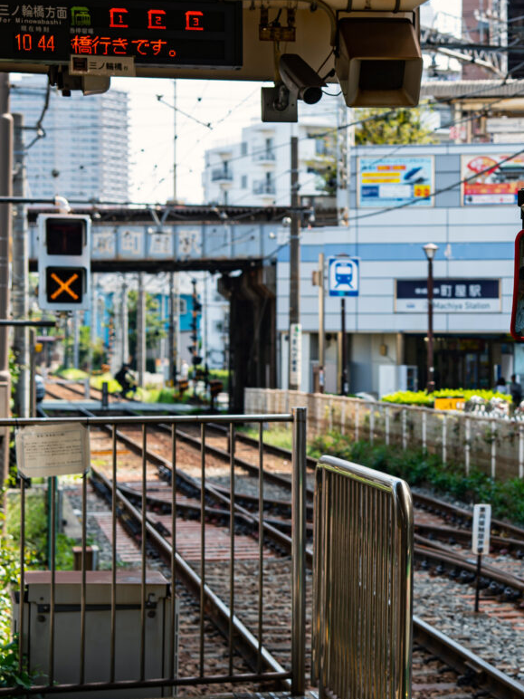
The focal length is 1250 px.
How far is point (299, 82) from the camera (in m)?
7.504
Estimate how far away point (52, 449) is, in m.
6.043
